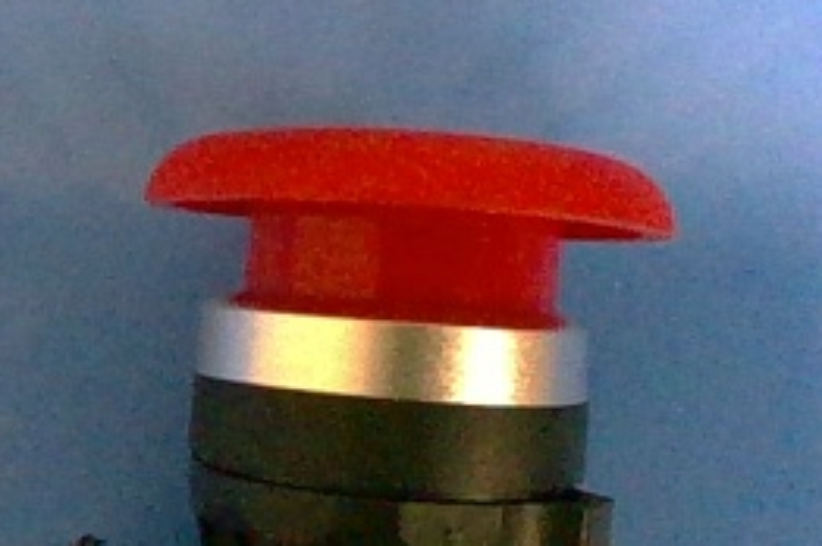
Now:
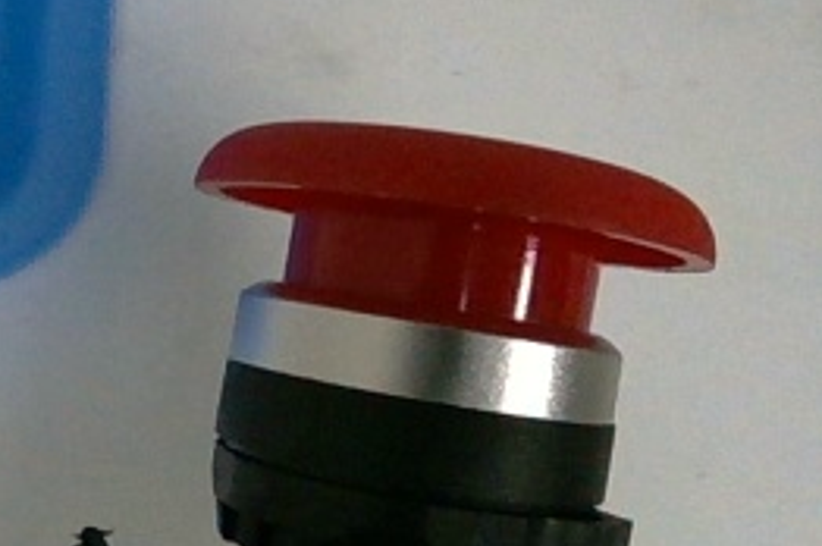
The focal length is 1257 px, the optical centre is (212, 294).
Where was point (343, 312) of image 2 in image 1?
moved
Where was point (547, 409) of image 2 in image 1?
moved
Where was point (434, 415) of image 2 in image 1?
moved
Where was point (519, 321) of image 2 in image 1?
moved
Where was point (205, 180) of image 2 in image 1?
moved
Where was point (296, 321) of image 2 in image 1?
moved
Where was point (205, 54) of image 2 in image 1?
out of view
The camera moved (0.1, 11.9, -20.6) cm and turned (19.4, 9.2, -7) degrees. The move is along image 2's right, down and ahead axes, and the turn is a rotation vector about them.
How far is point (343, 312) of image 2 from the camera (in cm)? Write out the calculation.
In image 1: it moved, so can't triangulate
Depth by eye ≈ 8.2 cm
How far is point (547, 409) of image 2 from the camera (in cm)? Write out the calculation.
In image 1: it moved, so can't triangulate
Depth by eye ≈ 8.2 cm
